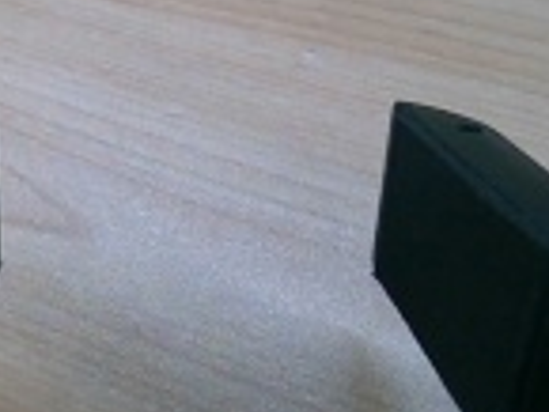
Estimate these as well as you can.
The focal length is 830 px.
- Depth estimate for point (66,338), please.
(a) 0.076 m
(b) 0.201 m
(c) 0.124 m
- (c) 0.124 m
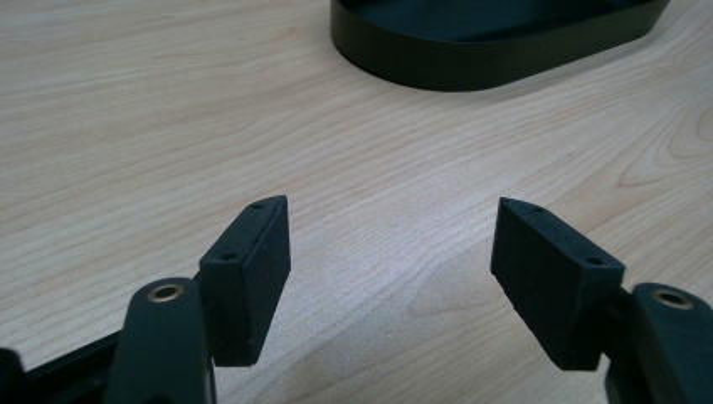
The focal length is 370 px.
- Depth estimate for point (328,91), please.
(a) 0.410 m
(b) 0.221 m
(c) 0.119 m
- (b) 0.221 m
